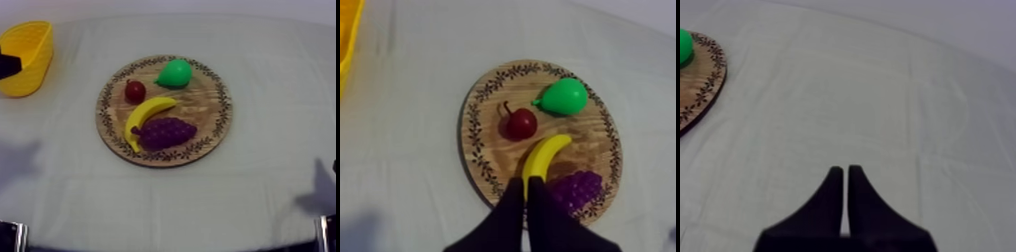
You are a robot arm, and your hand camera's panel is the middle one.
Operator: I'm about to grab the pear at (565, 97). How wide is it?
Robot: 80 millimetres
Operator: In this picture, how far from the camera is the pear at (565, 97)?
Robot: 483 millimetres
